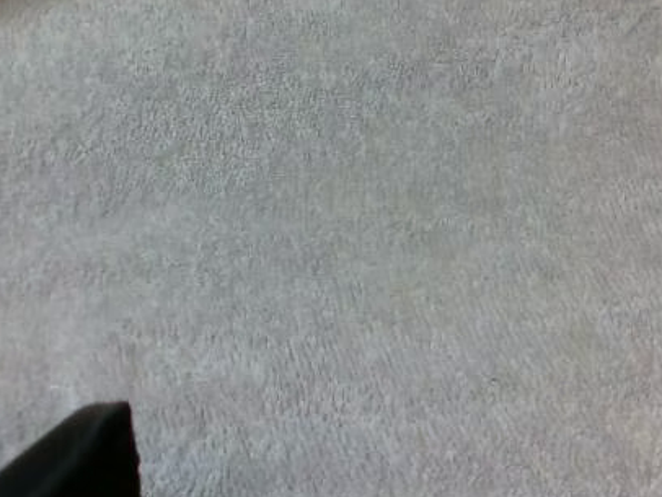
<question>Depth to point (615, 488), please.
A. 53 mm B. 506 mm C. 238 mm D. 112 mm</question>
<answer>C</answer>
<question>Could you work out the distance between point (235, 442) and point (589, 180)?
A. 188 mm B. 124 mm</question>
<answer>B</answer>
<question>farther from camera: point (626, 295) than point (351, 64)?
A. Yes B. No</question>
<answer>B</answer>
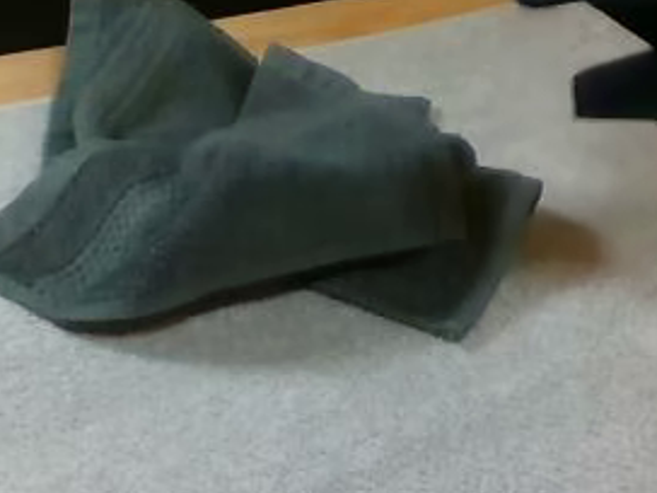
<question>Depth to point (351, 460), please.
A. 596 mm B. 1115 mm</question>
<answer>A</answer>
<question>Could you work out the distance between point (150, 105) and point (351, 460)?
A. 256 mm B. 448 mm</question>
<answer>A</answer>
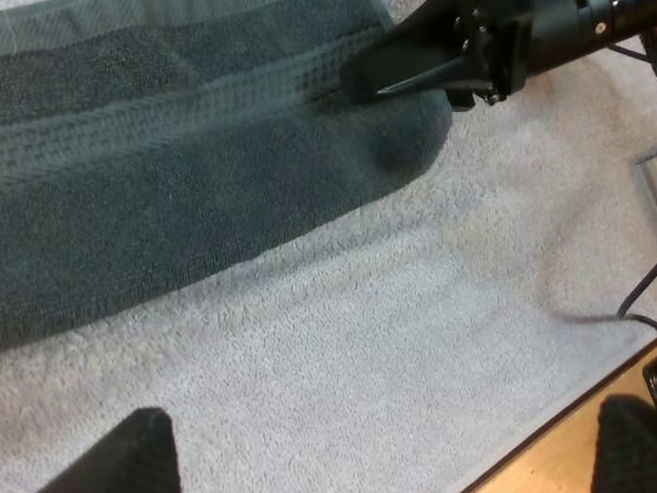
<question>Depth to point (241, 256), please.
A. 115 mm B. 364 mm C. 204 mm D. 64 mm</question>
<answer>B</answer>
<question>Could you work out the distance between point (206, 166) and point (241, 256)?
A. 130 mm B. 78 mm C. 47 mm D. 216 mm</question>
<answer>C</answer>
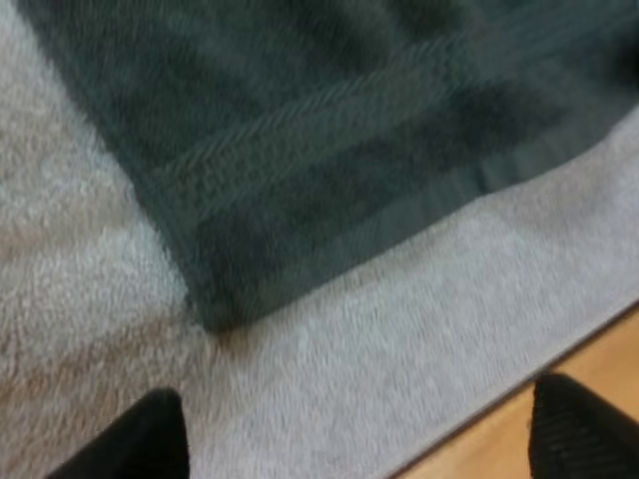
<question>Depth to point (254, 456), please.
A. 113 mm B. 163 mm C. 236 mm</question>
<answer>C</answer>
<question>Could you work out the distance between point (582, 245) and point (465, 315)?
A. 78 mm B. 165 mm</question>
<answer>A</answer>
